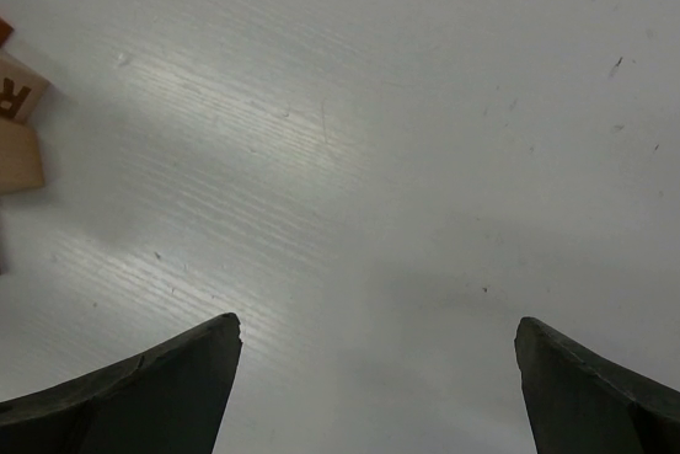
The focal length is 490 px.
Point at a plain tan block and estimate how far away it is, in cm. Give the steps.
Location: (16, 161)
Opposite edges: (17, 124), (17, 190)
Size in the image = 190 - 124 = 66 px
Physical size ≈ 3.3 cm
Distance = focal length * physical size / size in the image = 490 * 3.3 / 66 = 24.5 cm
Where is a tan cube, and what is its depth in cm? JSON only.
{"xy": [19, 87], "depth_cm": 22.9}
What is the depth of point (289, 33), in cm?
23.4
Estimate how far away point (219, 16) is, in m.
0.236
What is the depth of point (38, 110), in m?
0.242
